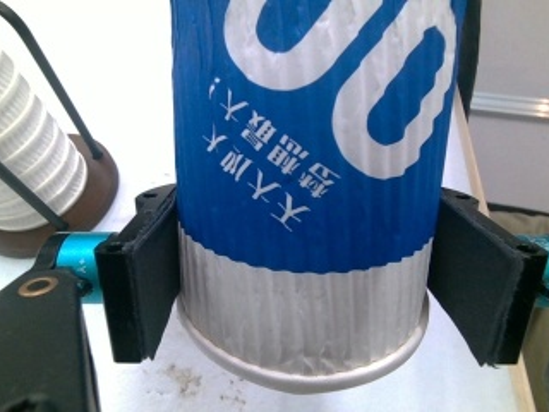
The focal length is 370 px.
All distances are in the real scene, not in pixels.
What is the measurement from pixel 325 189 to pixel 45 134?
0.222 metres

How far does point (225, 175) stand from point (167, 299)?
36mm

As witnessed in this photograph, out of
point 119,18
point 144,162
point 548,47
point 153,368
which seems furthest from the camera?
point 548,47

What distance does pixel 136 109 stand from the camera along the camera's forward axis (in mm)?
329

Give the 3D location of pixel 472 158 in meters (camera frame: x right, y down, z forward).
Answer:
(0.148, -0.035, 0.280)

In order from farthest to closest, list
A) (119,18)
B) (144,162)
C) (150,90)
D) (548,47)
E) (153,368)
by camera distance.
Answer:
(548,47), (119,18), (150,90), (144,162), (153,368)

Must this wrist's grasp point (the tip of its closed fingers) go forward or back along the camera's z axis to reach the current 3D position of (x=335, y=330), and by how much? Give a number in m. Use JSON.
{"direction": "back", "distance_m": 0.038}

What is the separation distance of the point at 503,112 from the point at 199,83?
1.263 meters

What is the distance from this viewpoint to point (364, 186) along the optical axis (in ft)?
0.224

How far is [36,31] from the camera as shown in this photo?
16.04 inches

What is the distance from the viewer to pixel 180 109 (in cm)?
7.3

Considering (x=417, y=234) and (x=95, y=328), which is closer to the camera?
(x=417, y=234)

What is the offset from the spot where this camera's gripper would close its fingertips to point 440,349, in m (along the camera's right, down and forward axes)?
(0.085, 0.073, 0.095)

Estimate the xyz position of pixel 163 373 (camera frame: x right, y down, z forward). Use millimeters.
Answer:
(-62, 94, 207)

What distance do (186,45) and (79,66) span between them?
0.367m

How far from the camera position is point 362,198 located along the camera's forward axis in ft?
0.226

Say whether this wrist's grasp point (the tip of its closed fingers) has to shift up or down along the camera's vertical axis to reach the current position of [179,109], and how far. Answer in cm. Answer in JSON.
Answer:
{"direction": "up", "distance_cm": 2.6}

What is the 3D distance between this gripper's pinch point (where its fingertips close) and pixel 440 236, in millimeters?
39

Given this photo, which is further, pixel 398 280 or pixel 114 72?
pixel 114 72

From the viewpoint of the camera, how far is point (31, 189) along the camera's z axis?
8.86 inches

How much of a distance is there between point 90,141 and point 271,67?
251 millimetres

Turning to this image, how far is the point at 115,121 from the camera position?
322 millimetres

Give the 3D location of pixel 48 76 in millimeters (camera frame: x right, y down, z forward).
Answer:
(-139, -80, 225)

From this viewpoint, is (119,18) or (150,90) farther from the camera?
(119,18)

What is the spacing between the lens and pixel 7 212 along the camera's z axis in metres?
0.231

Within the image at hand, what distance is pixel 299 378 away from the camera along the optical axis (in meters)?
0.078
